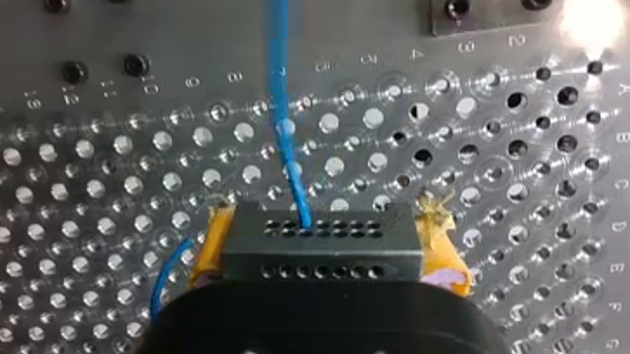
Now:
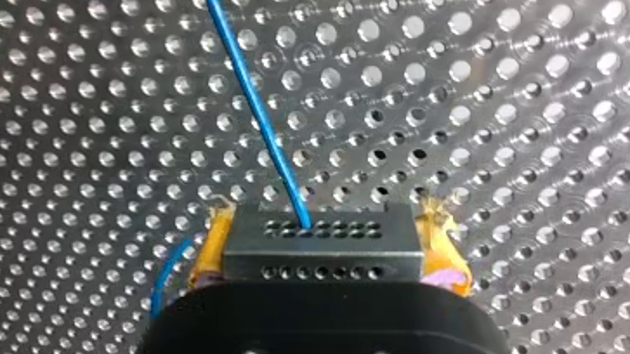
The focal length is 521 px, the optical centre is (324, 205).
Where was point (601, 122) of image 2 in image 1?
out of view
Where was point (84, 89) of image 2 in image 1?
out of view
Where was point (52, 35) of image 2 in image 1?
out of view
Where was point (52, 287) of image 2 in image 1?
out of view
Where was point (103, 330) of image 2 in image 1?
out of view
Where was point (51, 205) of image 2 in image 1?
out of view
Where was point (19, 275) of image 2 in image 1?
out of view
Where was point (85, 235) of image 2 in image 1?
out of view
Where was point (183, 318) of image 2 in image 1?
on the gripper
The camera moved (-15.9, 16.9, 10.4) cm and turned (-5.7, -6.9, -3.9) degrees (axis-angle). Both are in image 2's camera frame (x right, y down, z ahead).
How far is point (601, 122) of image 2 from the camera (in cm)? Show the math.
Match in image 1: out of view, so can't triangulate
Estimated depth: about 22.9 cm
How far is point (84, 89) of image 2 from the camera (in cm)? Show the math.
Match in image 1: out of view, so can't triangulate
Estimated depth: about 29.4 cm
